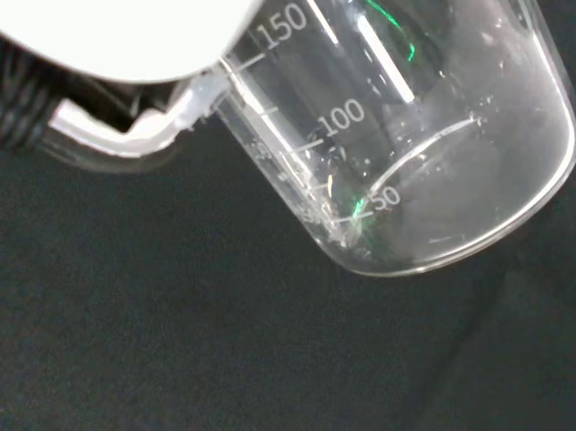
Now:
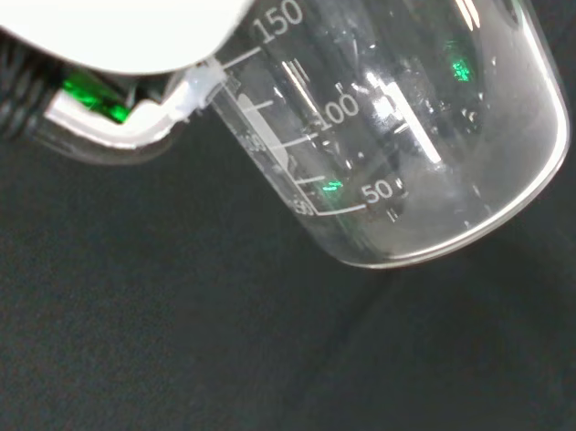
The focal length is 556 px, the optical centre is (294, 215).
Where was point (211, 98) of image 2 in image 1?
[216, 106]
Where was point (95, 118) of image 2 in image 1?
[99, 127]
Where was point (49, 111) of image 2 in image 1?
[53, 120]
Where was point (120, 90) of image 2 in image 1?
[124, 99]
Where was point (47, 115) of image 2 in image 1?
[50, 124]
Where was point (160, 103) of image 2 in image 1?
[164, 112]
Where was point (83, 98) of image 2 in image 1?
[87, 108]
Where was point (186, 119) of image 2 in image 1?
[191, 128]
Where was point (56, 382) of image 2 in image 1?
out of view
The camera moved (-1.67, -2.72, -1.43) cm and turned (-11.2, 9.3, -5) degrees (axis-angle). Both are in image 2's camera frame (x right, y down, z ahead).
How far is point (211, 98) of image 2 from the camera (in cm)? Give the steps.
In image 1: (216, 106)
Lens distortion: small
Without the rotation = (216, 106) rotated by (11.2, -9.3, 5) degrees = (129, -31)
Parallax in y = -31 − 98 = -129 px
Pixels from centre = -31 − 215 = -246 px
Depth = (focal length × move down − pixels from centre × move ahead) ÷ parallax = (556 × (-2.72) − (-246) × (-1.43)) ÷ (-129) = (-1512.32 − 351.78) ÷ (-129) = -1864.1 ÷ (-129) = 14.5 cm
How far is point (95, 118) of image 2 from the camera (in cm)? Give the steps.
In image 1: (99, 127)
Lens distortion: small
Without the rotation = (99, 127) rotated by (11.2, -9.3, 5) degrees = (-10, -25)
Parallax in y = -25 − 118 = -143 px
Pixels from centre = -25 − 215 = -240 px
Depth = (focal length × move down − pixels from centre × move ahead) ÷ parallax = (556 × (-2.72) − (-240) × (-1.43)) ÷ (-143) = (-1512.32 − 343.2) ÷ (-143) = -1855.52 ÷ (-143) = 13.0 cm
